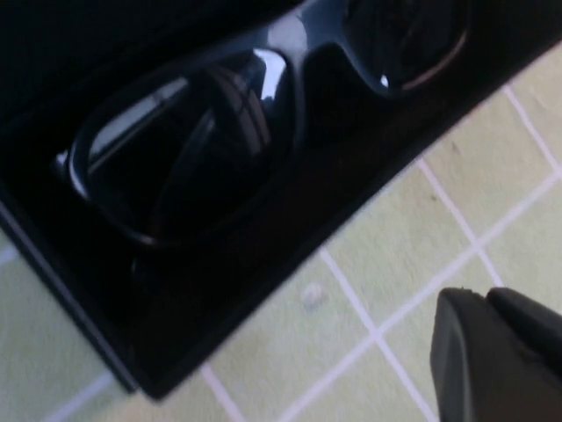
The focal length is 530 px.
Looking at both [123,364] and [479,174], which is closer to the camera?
[123,364]

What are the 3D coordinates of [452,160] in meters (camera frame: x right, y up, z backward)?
(0.061, 0.020, -0.186)

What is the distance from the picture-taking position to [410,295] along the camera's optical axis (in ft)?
0.567

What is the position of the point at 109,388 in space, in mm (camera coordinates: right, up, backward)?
(-44, -45, -141)

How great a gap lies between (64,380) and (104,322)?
42 millimetres

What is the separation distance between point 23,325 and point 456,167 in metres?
0.144

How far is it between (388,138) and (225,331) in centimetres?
6.5

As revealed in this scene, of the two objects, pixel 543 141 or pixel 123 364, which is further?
pixel 543 141

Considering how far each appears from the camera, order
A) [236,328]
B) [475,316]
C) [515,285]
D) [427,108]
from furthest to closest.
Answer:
[515,285]
[427,108]
[236,328]
[475,316]

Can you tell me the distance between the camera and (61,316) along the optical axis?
0.140m

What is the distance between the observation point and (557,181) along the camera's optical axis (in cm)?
19.9

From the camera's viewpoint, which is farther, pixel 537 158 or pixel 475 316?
pixel 537 158

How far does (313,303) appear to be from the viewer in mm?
162

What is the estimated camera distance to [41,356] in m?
0.137

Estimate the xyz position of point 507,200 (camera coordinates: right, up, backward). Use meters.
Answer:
(0.082, 0.007, -0.191)

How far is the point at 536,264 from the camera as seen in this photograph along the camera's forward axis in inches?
7.49

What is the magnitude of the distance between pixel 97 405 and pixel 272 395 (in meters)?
0.048

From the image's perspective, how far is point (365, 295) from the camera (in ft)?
0.550

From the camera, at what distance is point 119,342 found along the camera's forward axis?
0.107 m

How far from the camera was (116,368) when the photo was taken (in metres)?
0.140

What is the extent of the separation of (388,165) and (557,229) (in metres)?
0.097

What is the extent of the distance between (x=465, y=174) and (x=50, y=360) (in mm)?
144

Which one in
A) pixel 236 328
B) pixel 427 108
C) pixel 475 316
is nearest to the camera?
pixel 475 316
